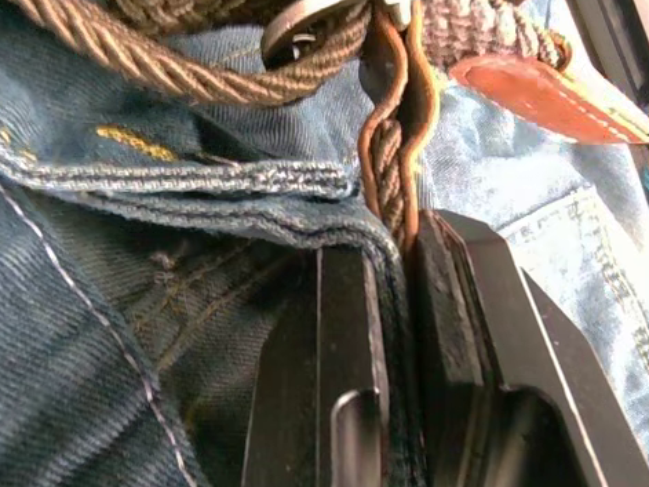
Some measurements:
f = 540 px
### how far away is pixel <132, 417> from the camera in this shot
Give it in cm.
7.7 cm

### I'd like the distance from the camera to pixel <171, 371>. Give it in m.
0.085 m

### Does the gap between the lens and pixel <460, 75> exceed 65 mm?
Yes

